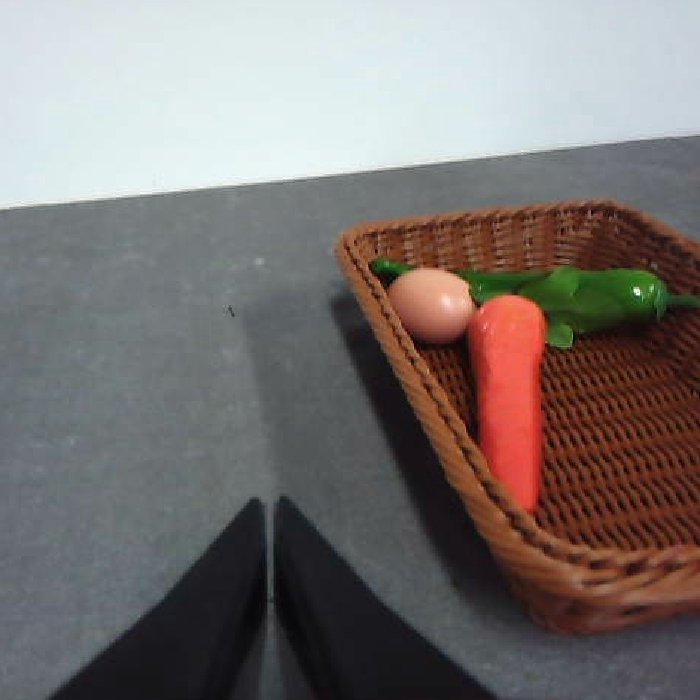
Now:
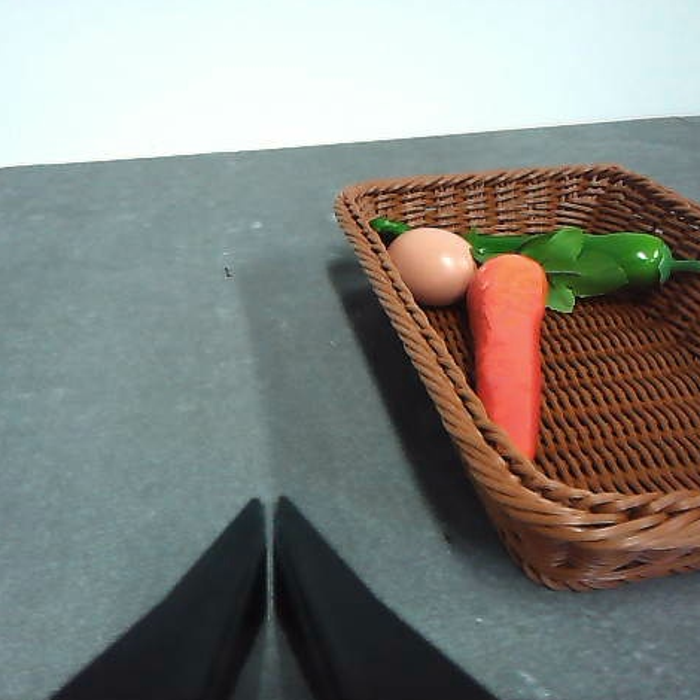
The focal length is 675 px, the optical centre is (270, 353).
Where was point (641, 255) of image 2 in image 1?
[637, 291]
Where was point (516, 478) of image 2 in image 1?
[517, 534]
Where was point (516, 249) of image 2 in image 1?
[513, 288]
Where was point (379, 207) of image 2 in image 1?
[378, 247]
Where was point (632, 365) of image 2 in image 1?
[631, 401]
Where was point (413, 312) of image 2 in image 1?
[414, 360]
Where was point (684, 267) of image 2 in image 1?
[679, 302]
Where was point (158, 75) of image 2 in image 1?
[159, 114]
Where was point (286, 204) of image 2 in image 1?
[288, 239]
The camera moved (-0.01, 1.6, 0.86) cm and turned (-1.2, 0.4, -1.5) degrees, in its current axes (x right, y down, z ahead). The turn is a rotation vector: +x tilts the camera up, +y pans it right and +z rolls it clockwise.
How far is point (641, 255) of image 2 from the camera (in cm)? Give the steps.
Match in image 1: (637, 291)
Lens distortion: small
With the camera's turn undone = (637, 291) rotated by (1.2, -0.4, 1.5) degrees = (633, 287)
Parallax in y = 287 - 255 = 32 px
Pixels from centre = 287 - 353 = -66 px
Depth = (focal length * move down - pixels from centre * move ahead) / parallax = (675 * 1.6 - (-66) * 0.86) / 32 = (1080 - (-56.76)) / 32 = 1136.76 / 32 = 35.5 cm
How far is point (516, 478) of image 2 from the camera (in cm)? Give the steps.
Match in image 1: (517, 534)
Lens distortion: small
With the camera's turn undone = (517, 534) rotated by (1.2, -0.4, 1.5) degrees = (506, 525)
Parallax in y = 525 - 478 = 47 px
Pixels from centre = 525 - 353 = 172 px
Depth = (focal length * move down - pixels from centre * move ahead) / parallax = (675 * 1.6 - 172 * 0.86) / 47 = (1080 - 147.92) / 47 = 932.08 / 47 = 19.8 cm
